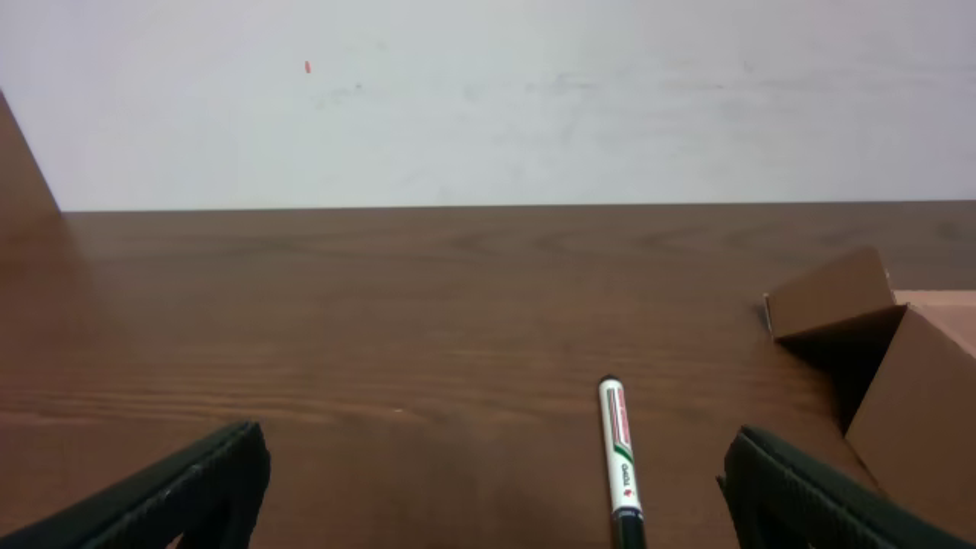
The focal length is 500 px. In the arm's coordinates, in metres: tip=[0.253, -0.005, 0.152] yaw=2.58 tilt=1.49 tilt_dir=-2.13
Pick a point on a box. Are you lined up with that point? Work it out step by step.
Box: pixel (912, 345)
Spot straight below the gripper: below the image
Offset right in the image ≈ 0.208 m
Offset up in the image ≈ 0.126 m
Image right, in the arm's axes = (cos(yaw), sin(yaw)) = (cos(2.58), sin(2.58)) = (-0.846, 0.533)
Image up, in the arm's axes = (-sin(yaw), cos(yaw)) = (-0.533, -0.846)
Move = offset right × image right + offset up × image up = 0.208 × (-0.846, 0.533) + 0.126 × (-0.533, -0.846) = (-0.243, 0.004) m
New position = tip + move = (0.253, -0.005) + (-0.243, 0.004) = (0.010, -0.001) m
Length of the move = √((-0.243)² + 0.004²) = 0.243 m
Lined up (within 0.02 m)? 0.243 ≥ 0.02, so no
